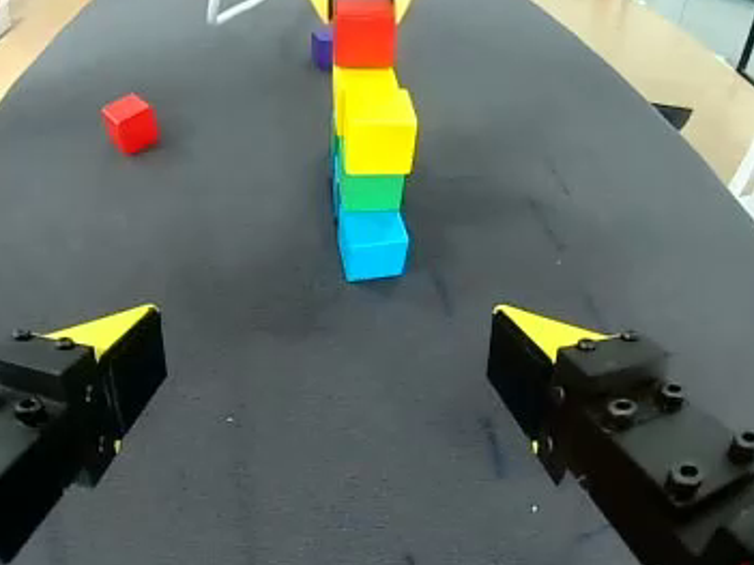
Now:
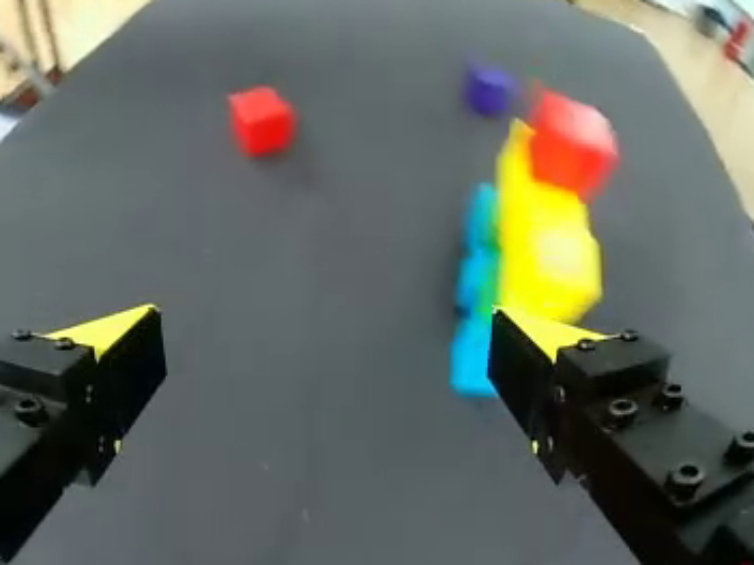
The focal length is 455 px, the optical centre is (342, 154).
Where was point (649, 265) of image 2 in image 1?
[532, 144]
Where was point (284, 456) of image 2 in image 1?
[207, 385]
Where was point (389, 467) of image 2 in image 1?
[311, 371]
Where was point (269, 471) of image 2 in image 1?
[196, 403]
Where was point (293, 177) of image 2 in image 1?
[169, 159]
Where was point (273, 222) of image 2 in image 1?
[158, 197]
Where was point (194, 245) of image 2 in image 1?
[94, 233]
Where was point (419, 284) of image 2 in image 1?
[299, 209]
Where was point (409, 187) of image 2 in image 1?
[274, 140]
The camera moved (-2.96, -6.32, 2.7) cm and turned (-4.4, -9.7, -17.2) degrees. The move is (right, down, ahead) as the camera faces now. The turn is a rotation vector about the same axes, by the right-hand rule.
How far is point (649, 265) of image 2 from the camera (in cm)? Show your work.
Match in image 1: (532, 144)
Lens distortion: too large to triangulate
Estimated depth ≈ 27.7 cm
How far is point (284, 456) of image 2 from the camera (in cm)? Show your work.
Match in image 1: (207, 385)
Lens distortion: too large to triangulate
Estimated depth ≈ 17.0 cm
